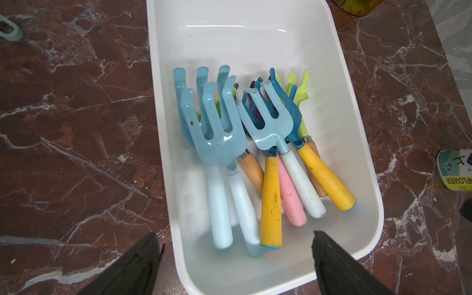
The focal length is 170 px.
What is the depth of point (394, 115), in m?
0.342
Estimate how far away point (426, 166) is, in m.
0.338
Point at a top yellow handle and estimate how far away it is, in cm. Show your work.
Location: (272, 194)
Edges: (262, 203), (281, 203)
Size in pixels = 281 - 262 = 19 px
Real size ~ 2.3 cm
Distance from the camera = focal length * real size / size in pixels = 170 * 2.3 / 19 = 20.6 cm
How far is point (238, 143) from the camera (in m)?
0.209
